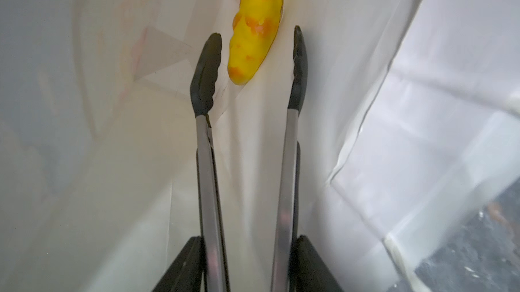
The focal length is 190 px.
| shift to point the jaws at the ridged yellow roll | right: 12 mm and up: 99 mm |
| the ridged yellow roll depth (from camera) | 211 mm |
